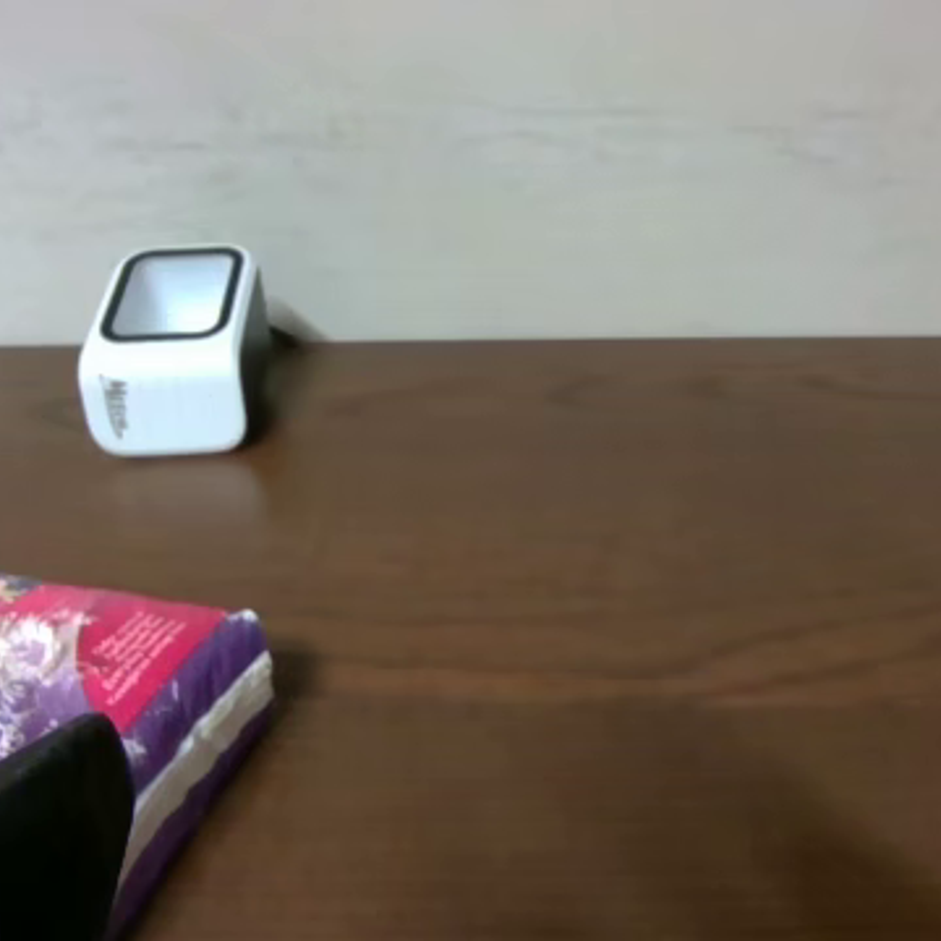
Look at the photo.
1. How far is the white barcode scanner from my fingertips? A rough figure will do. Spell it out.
seventeen inches
